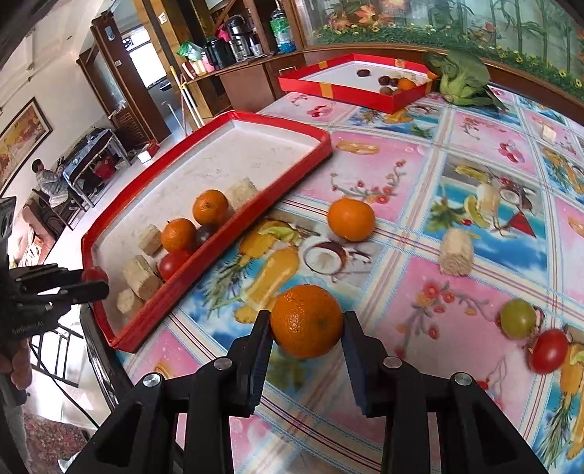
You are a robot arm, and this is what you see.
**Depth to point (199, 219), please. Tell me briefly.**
20.8 cm, roughly.

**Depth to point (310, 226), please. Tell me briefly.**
20.4 cm, roughly.

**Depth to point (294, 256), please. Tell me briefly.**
18.9 cm, roughly.

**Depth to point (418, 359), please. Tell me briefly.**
11.6 cm, roughly.

